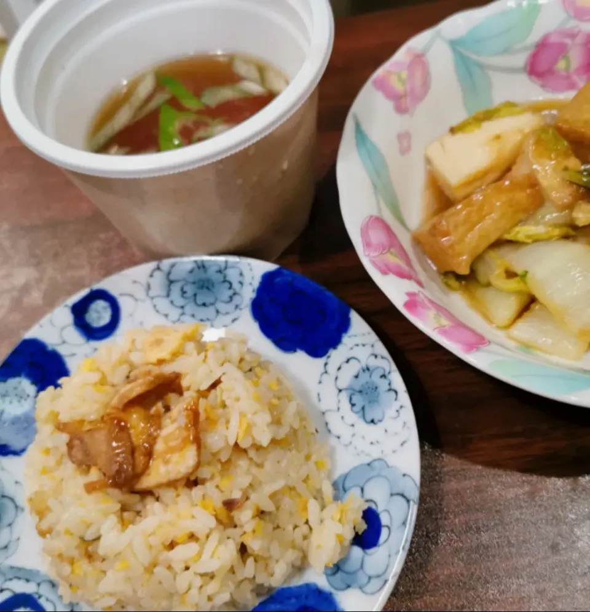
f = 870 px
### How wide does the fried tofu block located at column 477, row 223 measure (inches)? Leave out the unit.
0.8

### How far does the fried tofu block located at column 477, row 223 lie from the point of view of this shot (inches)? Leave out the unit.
13.8

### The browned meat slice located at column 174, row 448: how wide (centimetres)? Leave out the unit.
1.7

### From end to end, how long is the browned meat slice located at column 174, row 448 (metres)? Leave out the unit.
0.036

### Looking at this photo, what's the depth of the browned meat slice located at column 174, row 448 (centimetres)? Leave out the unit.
31.1

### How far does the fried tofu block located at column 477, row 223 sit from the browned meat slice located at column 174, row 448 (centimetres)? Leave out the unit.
14.9

